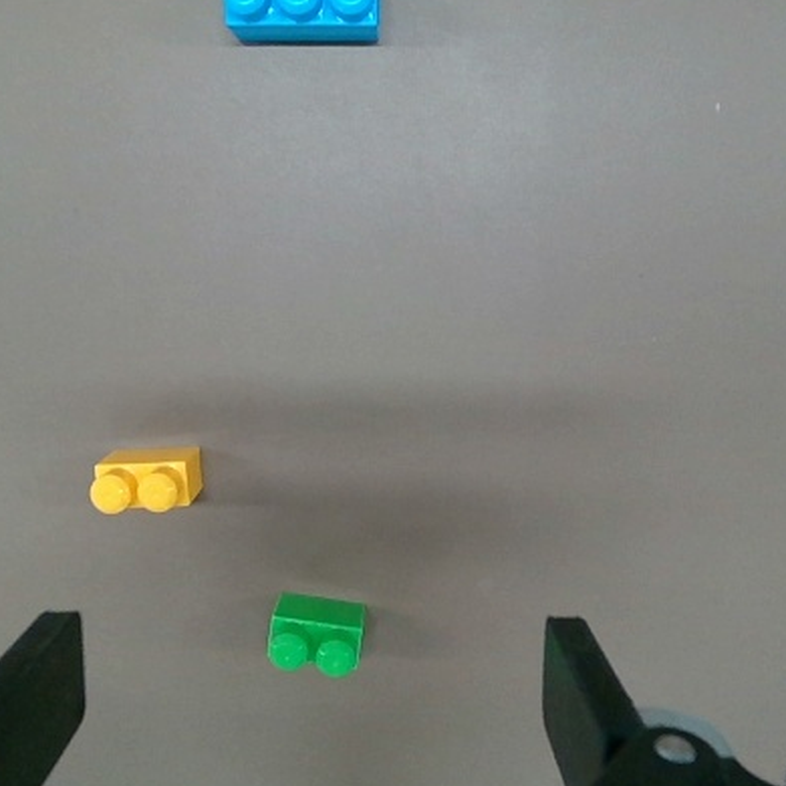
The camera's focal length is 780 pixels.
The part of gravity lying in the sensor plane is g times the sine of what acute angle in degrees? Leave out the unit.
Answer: 12
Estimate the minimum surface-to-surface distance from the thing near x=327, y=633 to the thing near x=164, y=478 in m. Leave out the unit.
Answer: 0.095
